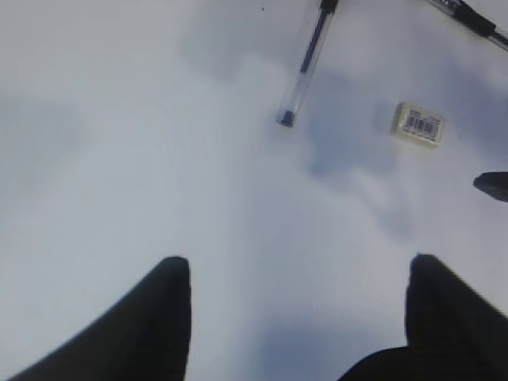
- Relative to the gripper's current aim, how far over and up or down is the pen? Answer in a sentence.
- Getting the TCP in line with the pen takes 1.7 centimetres right and 2.9 centimetres up.
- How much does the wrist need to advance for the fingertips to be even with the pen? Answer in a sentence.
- Moving straight along its axis, the tool tip reaches the level of the pen after 25.6 centimetres.
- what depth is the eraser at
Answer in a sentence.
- From the look of it, the eraser is 35.1 centimetres from the camera.
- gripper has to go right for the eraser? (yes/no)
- yes
